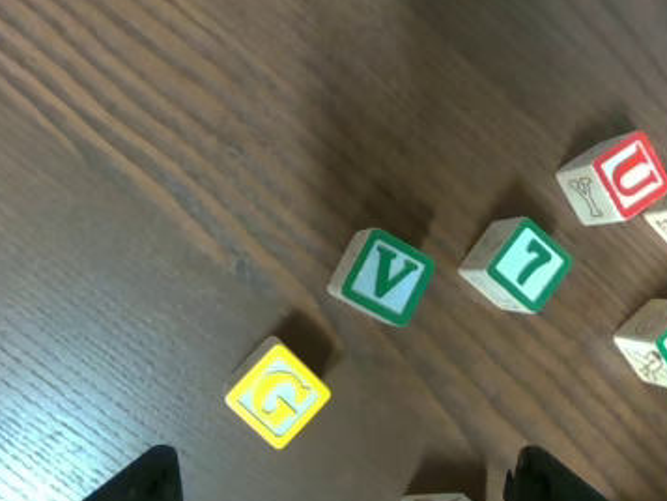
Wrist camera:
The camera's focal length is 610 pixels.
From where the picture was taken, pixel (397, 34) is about 27 cm away.
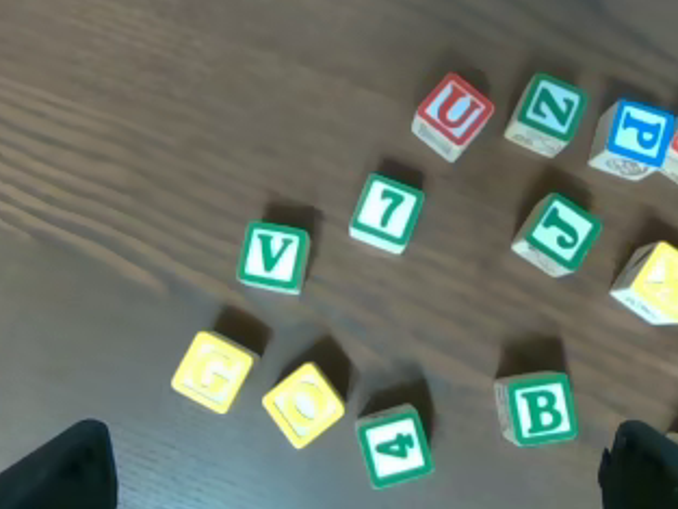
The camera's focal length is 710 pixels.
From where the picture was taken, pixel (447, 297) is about 37 cm away.
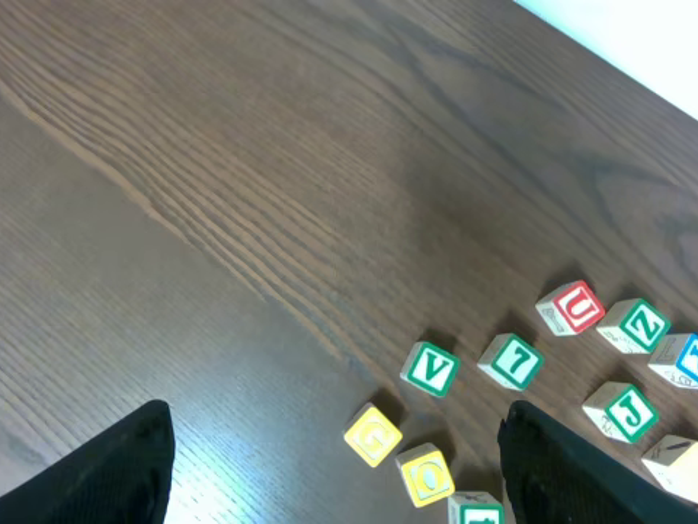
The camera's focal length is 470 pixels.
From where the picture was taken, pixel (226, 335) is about 36 cm away.
